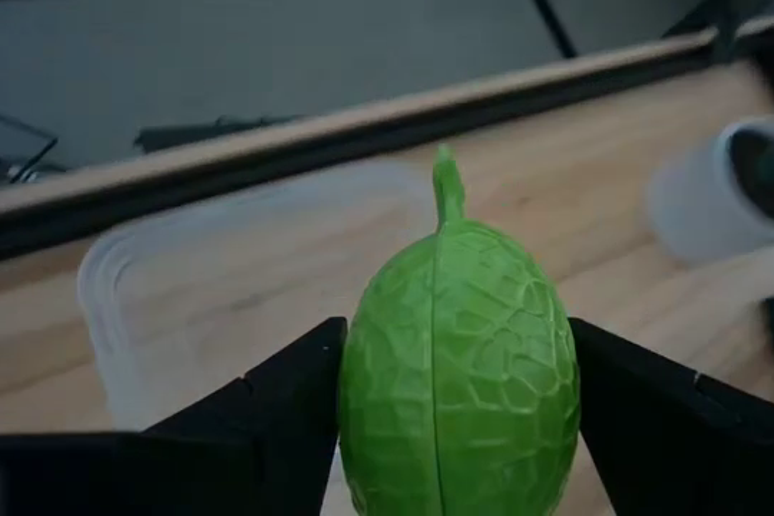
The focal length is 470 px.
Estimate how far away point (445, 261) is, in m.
0.09
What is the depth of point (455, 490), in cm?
7.4
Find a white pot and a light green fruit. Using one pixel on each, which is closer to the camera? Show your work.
White pot: pixel (711, 227), depth ≈ 34.7 cm
Light green fruit: pixel (459, 373), depth ≈ 7.6 cm
Compare the depths: 7.6 < 34.7
Answer: light green fruit
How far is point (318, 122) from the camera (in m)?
0.31
